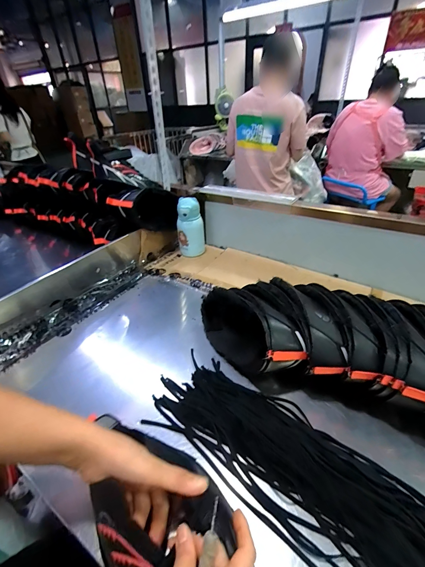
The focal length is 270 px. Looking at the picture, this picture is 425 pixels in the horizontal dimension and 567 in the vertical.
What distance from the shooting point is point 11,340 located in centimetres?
56.9

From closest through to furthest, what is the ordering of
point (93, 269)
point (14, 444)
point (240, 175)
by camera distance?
point (14, 444)
point (93, 269)
point (240, 175)

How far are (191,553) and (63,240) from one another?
3.338ft

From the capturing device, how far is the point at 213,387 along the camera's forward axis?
1.497 ft

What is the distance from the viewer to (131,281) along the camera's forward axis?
740 mm

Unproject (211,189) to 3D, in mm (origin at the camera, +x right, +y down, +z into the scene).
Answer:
(-2, -280, 812)

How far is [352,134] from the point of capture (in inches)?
67.98

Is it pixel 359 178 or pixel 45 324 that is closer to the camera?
pixel 45 324

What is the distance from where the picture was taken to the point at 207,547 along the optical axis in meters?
0.246

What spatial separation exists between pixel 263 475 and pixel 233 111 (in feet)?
5.310

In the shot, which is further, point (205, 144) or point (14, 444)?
point (205, 144)

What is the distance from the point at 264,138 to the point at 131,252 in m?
0.997

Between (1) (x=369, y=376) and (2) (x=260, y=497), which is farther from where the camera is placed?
(1) (x=369, y=376)

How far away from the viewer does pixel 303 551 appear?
30.6 cm

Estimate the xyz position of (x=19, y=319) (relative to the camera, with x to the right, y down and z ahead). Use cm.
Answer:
(-41.1, 7.6, 57.9)

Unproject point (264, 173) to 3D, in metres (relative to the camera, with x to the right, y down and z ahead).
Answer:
(0.274, -0.581, 1.432)

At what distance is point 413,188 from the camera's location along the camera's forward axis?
185.0cm

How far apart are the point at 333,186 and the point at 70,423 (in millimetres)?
2008

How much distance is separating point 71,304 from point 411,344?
68.0cm

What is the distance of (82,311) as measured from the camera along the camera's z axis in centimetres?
65.5

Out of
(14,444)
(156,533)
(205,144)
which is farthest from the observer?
(205,144)

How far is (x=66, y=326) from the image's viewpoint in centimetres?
61.3

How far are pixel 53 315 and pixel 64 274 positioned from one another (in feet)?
0.326
